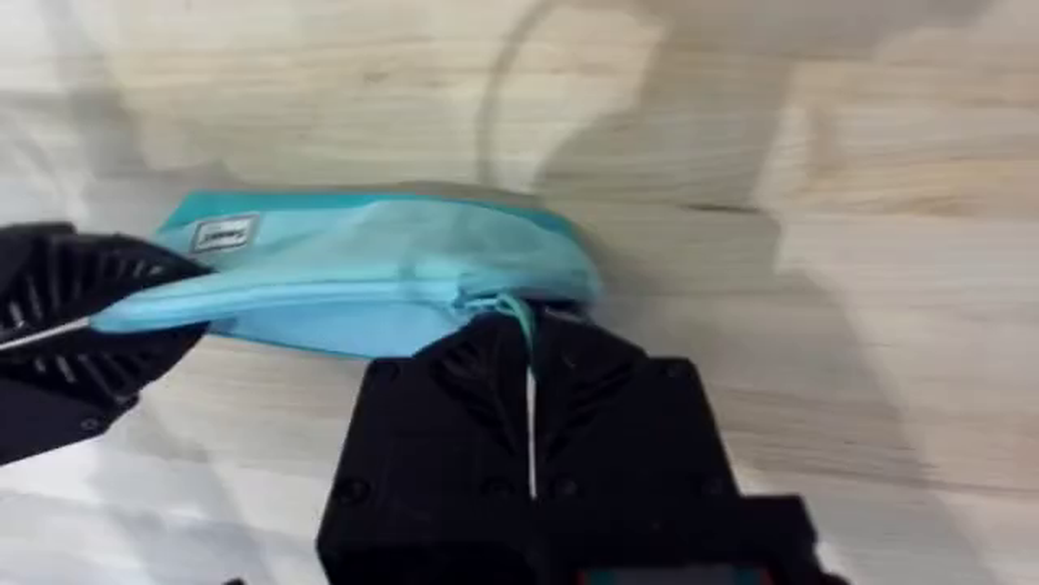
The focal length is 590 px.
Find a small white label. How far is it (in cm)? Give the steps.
Location: (221, 234)
Edges: (193, 237), (252, 230)
Span in the image = √((252 - 193)² + (237 - 230)²) = 59 px
Actual span ≈ 2.9 cm
Distance = focal length · actual span / span in the image = 590 · 2.9 / 59 = 29.0 cm
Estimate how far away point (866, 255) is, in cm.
27.0
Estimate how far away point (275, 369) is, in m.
0.352
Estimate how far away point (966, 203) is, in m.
0.255
